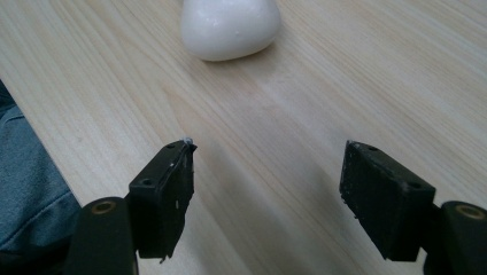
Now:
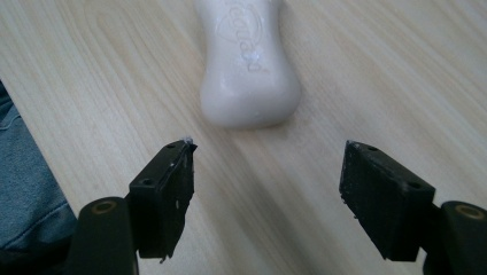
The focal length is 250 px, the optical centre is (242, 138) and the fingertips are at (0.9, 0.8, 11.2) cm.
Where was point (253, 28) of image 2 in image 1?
out of view
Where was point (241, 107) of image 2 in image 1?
[220, 27]
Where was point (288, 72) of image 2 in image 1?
out of view
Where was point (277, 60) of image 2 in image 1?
out of view
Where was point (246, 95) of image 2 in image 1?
[222, 15]
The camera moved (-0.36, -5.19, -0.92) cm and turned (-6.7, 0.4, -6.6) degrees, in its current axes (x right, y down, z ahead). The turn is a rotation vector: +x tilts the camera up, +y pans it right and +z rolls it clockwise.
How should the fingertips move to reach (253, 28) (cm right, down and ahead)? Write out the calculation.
Same point in image 1: out of view, so can't triangulate
Estimated depth ≈ 12.3 cm
Right of the camera = (x − centre x) × depth ÷ focal length = (253 − 242) × 12.3 ÷ 250 = 0.5 cm
Down from the camera = (y − centre y) × depth ÷ focal length = (28 − 138) × 12.3 ÷ 250 = -5.4 cm
From the fingertips = (right, down, depth) − fingertips = (0.5, -5.4, 12.3) − (0.9, 0.8, 11.2) = (-0.4, -6.2, 1.1) cm
Is that point where the fingertips would close? no
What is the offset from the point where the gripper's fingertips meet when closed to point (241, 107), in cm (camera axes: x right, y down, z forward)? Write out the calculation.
Same point in image 1: (220, 27)
Lens distortion: small
Corrected for the turn = (220, 27) rotated by (6.7, -0.4, 6.6) degrees = (232, -12)
Shift in y = -12 − 107 = -119 px
Pixels from centre = -12 − 138 = -150 px
Depth = (focal length × move down − pixels from centre × move ahead) ÷ shift = (250 × (-5.19) − (-150) × (-0.92)) ÷ (-119) = (-1297.5 − 138) ÷ (-119) = -1435.5 ÷ (-119) = 12.1 cm
Right of the camera = (x − centre x) × depth ÷ focal length = (241 − 242) × 12.1 ÷ 250 = 0.0 cm
Down from the camera = (y − centre y) × depth ÷ focal length = (107 − 138) × 12.1 ÷ 250 = -1.5 cm
From the fingertips = (right, down, depth) − fingertips = (0.0, -1.5, 12.1) − (0.9, 0.8, 11.2) = (-0.9, -2.3, 0.9) cm
Is that point where the fingertips would close? no
